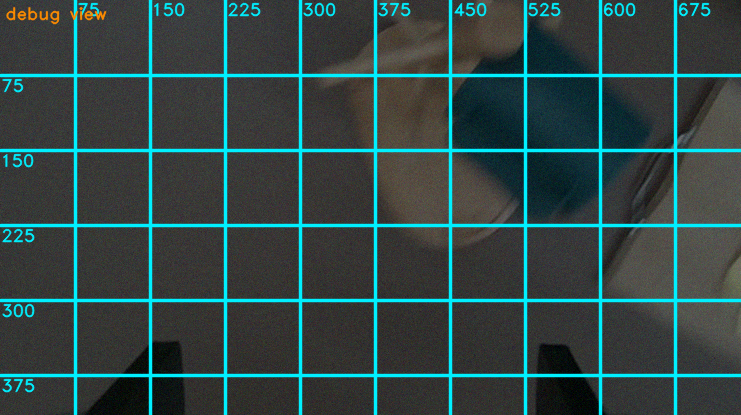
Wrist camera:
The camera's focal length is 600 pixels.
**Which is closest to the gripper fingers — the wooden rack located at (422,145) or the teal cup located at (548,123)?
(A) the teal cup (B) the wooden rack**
A

